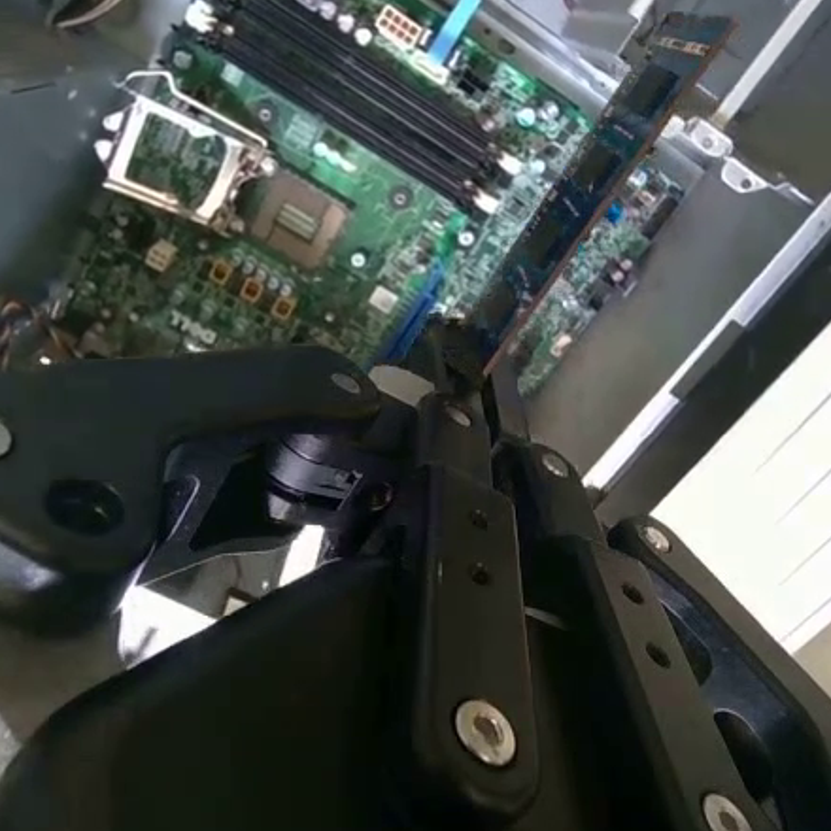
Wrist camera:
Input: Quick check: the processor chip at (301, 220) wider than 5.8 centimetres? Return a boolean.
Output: False
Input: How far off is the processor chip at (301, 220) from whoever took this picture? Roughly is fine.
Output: 38 centimetres.
